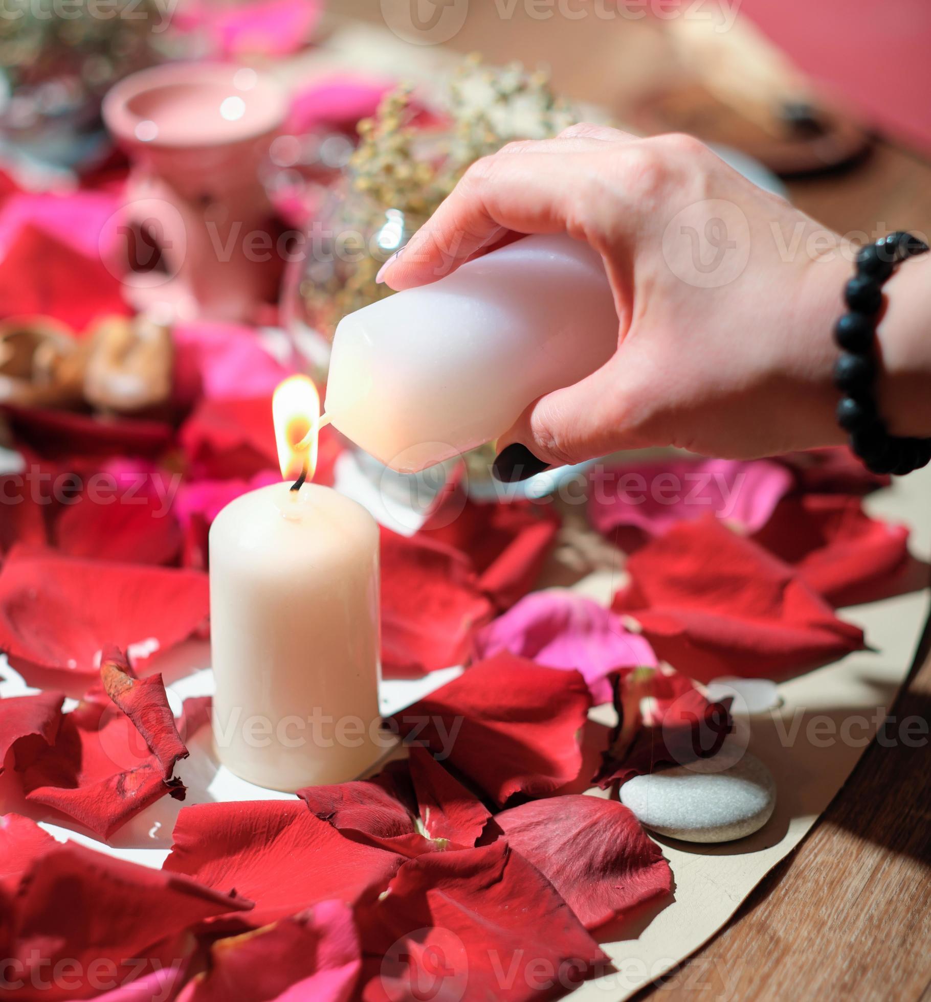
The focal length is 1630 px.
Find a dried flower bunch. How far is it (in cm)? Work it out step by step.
Location: (422, 172)
Edges: (302, 298), (520, 65)
Apparent size = sqrt((520 - 302)^2 + (298 - 65)^2) = 319 px
Actual size: about 9.6 cm
Depth = focal length * actual size / apparent size = 1630 * 9.6 / 319 = 49.1 cm
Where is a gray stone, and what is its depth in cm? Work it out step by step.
Location: (705, 798)
Edges: (624, 803), (775, 794)
Apparent size = sqrt((775 - 624)^2 + (803 - 794)^2) = 151 px
Actual size: about 3.7 cm
Depth = focal length * actual size / apparent size = 1630 * 3.7 / 151 = 39.9 cm
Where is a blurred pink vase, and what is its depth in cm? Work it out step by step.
Location: (196, 189)
Edges: (192, 63), (199, 318)
Apparent size = sqrt((199 - 192)^2 + (318 - 63)^2) = 255 px
Actual size: about 9.2 cm
Depth = focal length * actual size / apparent size = 1630 * 9.2 / 255 = 58.8 cm
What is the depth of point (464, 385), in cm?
37.5
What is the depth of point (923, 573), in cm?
49.1
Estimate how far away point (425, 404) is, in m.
0.374
